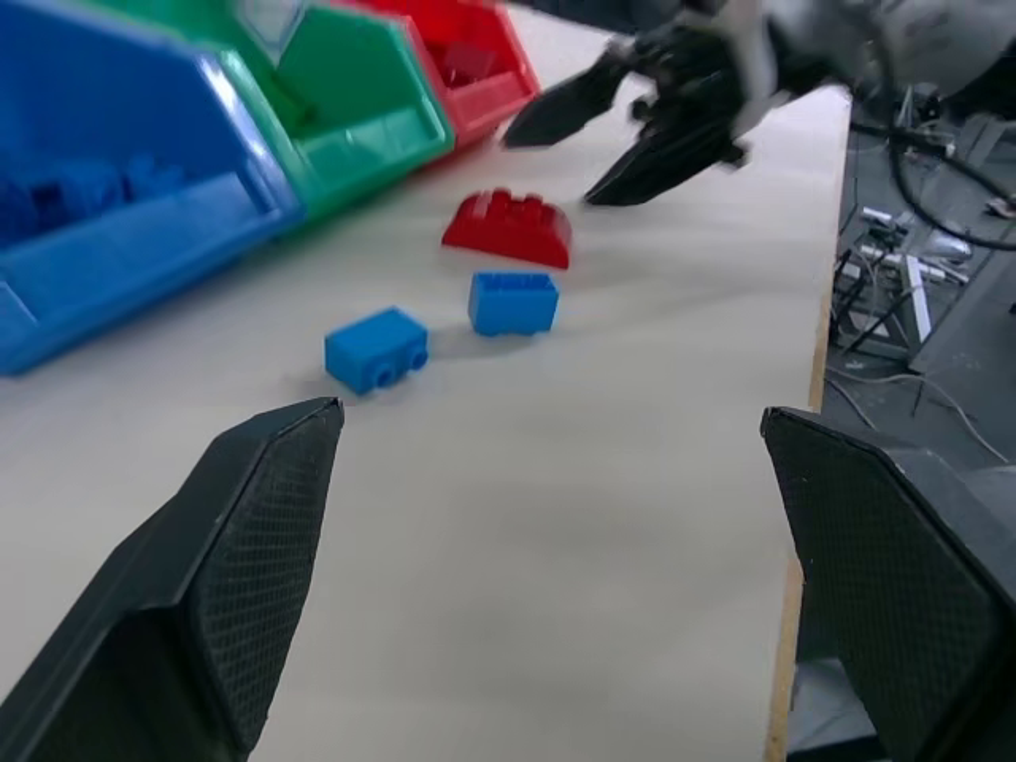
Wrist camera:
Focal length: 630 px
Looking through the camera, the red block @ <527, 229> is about 287 mm away.
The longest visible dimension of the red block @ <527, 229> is 55 mm.
